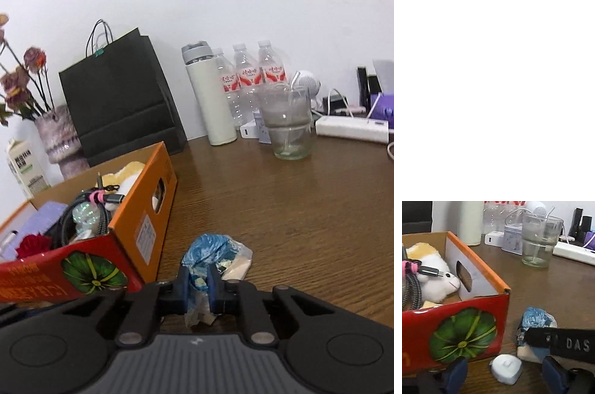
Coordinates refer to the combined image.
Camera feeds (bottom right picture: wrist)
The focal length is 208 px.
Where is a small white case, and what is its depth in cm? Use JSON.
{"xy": [507, 368], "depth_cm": 17.8}
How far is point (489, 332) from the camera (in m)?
0.174
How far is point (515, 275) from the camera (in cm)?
37.8
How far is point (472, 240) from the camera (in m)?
0.499
